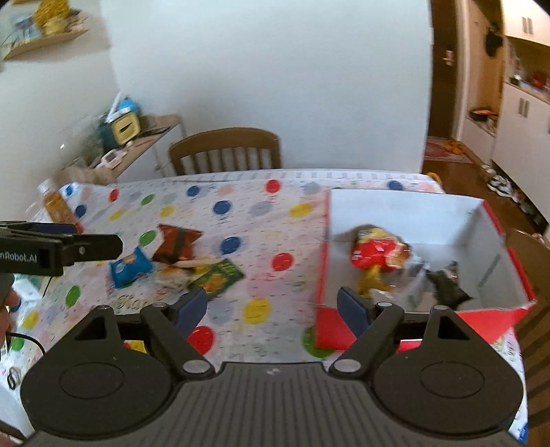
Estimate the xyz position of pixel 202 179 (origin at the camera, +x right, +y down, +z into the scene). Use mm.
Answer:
(-188, -138, 670)

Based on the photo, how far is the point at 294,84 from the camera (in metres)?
1.038

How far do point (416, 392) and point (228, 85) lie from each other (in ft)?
4.187

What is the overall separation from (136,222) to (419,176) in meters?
0.711

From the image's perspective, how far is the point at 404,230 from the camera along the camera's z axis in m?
0.392

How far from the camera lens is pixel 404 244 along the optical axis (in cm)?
32.7

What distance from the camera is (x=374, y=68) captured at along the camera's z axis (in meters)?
0.922

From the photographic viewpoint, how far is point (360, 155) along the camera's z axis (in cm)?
122.7

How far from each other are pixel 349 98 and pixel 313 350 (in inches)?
43.58

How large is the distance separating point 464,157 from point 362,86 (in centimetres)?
193.9

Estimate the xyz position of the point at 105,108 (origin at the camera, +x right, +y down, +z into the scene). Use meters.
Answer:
(-0.851, -0.620, 1.004)

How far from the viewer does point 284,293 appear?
370 mm

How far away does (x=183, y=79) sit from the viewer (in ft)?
3.461

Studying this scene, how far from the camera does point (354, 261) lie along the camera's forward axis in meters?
0.329

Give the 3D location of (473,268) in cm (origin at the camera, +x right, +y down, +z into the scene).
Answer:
(34.2, 6.5, 33.7)

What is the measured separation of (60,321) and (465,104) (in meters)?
3.317

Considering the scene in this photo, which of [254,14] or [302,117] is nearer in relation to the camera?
[254,14]

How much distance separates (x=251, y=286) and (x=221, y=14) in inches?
45.17

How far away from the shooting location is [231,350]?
310 millimetres

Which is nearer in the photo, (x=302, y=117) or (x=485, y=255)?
(x=485, y=255)

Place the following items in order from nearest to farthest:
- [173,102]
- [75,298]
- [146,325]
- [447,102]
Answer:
[146,325]
[75,298]
[173,102]
[447,102]

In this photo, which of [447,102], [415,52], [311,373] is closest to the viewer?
[311,373]

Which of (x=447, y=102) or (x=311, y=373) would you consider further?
(x=447, y=102)
